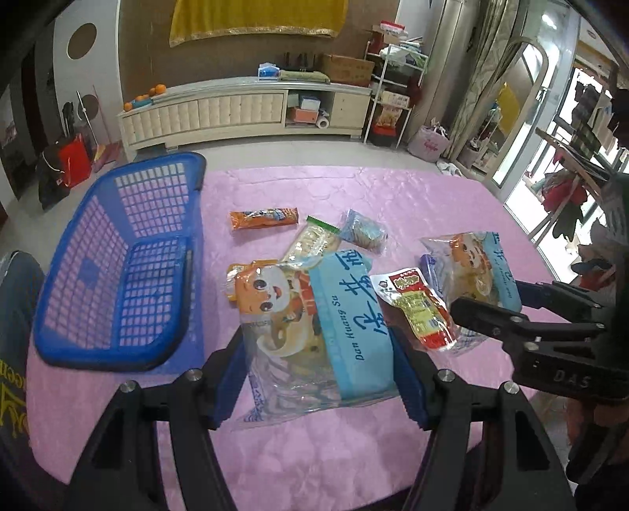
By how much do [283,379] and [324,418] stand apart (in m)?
0.182

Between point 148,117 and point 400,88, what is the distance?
67.30 inches

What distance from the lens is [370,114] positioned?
1.476m

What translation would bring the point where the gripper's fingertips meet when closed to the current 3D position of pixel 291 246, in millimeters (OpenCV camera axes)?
(-40, -61, 230)

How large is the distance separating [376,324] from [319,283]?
0.034m

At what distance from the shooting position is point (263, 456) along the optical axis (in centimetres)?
18.8

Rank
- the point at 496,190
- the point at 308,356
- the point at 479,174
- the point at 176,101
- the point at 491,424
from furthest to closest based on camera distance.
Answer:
the point at 479,174, the point at 496,190, the point at 176,101, the point at 308,356, the point at 491,424

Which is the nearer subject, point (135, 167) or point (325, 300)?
point (325, 300)

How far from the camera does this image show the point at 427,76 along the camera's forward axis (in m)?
1.232

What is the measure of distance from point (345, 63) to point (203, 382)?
1788 millimetres

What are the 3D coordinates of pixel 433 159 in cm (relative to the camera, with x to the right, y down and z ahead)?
(93.6, -84.3, 166.5)

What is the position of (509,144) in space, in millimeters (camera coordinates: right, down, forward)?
(1456, -910, 1230)

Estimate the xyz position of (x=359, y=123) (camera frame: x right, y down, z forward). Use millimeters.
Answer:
(305, -1040, 1550)

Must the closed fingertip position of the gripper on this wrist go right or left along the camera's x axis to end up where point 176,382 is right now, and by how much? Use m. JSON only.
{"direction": "left", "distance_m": 0.049}

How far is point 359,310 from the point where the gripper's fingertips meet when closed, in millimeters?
30

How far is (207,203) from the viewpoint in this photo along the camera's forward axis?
0.400m

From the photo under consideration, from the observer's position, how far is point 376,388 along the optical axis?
93mm

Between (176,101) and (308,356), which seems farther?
(176,101)

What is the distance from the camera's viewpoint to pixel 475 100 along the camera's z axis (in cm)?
130.0

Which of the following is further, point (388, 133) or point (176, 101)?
point (388, 133)

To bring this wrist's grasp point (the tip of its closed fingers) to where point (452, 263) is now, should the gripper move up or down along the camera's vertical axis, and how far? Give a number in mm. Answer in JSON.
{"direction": "up", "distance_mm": 35}

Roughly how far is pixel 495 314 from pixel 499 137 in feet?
11.730

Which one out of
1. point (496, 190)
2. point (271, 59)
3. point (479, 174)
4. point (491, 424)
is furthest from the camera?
point (479, 174)

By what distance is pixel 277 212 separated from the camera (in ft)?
1.206

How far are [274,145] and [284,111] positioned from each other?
0.800 ft

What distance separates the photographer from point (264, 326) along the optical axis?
10.2cm

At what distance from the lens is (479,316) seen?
0.119m
